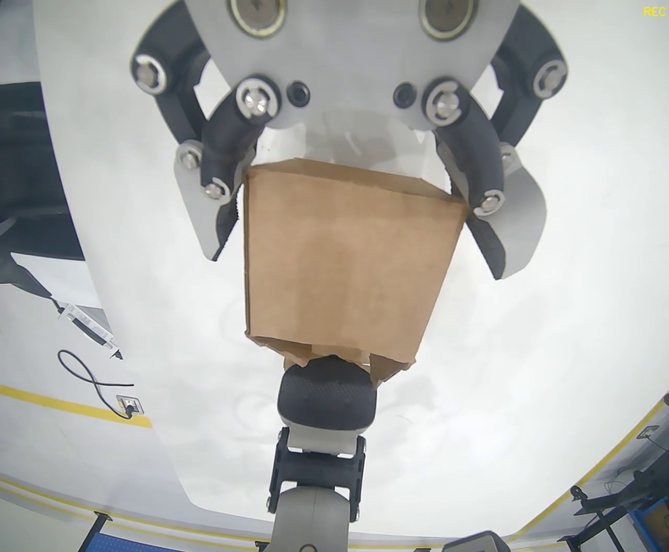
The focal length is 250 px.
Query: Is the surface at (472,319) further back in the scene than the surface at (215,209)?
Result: yes
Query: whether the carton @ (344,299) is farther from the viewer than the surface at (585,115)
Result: no
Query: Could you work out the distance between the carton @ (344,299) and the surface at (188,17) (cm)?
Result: 9.7
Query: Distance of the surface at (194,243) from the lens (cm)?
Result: 18.8
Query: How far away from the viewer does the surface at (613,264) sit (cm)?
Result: 17.9
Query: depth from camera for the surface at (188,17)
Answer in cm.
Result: 5.1
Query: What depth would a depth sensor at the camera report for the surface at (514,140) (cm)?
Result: 7.7
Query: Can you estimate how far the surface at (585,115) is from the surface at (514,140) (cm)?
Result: 12.0
